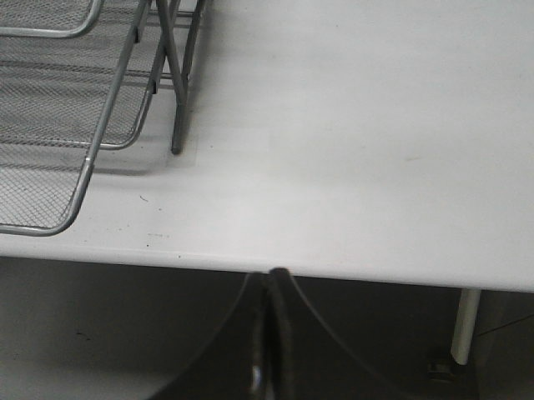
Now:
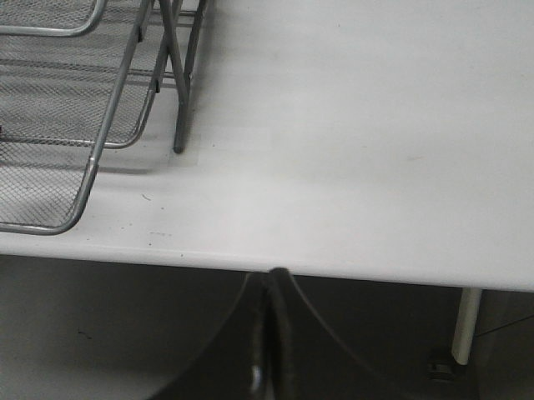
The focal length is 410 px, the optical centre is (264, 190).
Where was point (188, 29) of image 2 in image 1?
[186, 30]
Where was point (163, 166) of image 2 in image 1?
[161, 167]
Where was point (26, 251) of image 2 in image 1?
[23, 252]
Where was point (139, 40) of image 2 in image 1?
[136, 41]
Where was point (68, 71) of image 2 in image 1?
[66, 72]
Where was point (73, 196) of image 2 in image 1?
[68, 197]
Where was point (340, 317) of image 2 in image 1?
[340, 317]
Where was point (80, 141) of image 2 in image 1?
[76, 142]
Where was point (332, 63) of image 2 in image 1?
[330, 64]
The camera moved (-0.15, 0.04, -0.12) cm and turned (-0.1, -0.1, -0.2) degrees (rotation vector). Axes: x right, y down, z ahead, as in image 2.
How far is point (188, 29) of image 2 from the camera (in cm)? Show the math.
In image 1: (186, 30)
Lens distortion: small
Without the rotation = (186, 30) rotated by (0.1, 0.1, 0.2) degrees = (187, 29)
Disparity in x = 187 - 188 = -1 px, too small to triangulate
Depth by eye ≈ 50.1 cm
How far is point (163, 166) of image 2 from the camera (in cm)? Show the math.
In image 1: (161, 167)
Lens distortion: small
Without the rotation = (161, 167) rotated by (0.1, 0.1, 0.2) degrees = (162, 166)
Disparity in x = 162 - 163 = -1 px, too small to triangulate
Depth by eye ≈ 42.1 cm
